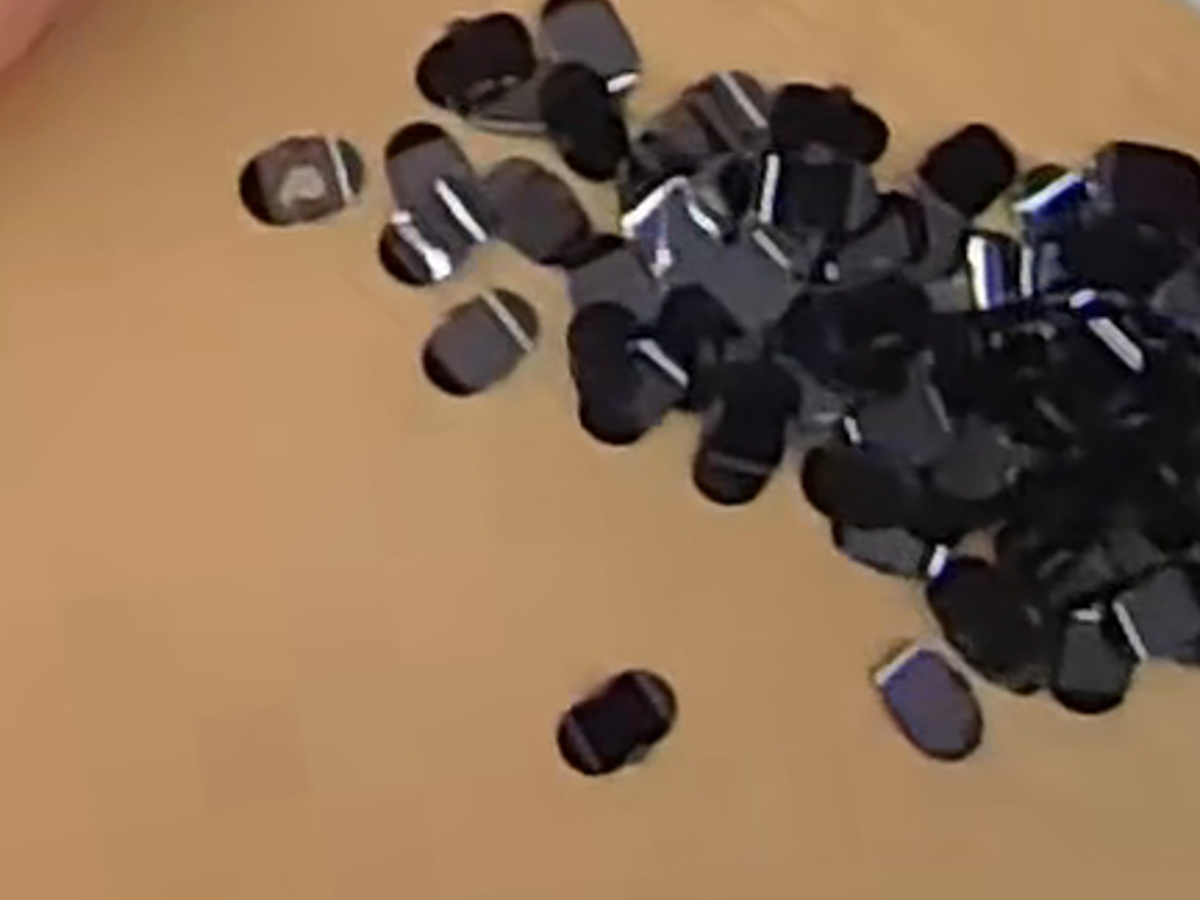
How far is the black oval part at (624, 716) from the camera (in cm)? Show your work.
Opposite edges: (564, 762), (670, 684)
Real span ≈ 2.1 cm
Apparent span = √((670 − 564)² + (762 − 684)²) = 132 px
Focal length ≈ 2130 px
Depth = focal length × real span ÷ apparent span = 2130 × 2.1 ÷ 132 = 33.9 cm
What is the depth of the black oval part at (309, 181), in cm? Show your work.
Opposite edges: (237, 181), (365, 181)
Real span ≈ 2.1 cm
Apparent span = 365 − 237 = 128 px
Depth = focal length × real span ÷ apparent span = 2130 × 2.1 ÷ 128 = 34.9 cm
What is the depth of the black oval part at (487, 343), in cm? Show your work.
Opposite edges: (524, 298), (435, 388)
Real span ≈ 2.1 cm
Apparent span = √((524 − 435)² + (388 − 298)²) = 127 px
Depth = focal length × real span ÷ apparent span = 2130 × 2.1 ÷ 127 = 35.2 cm
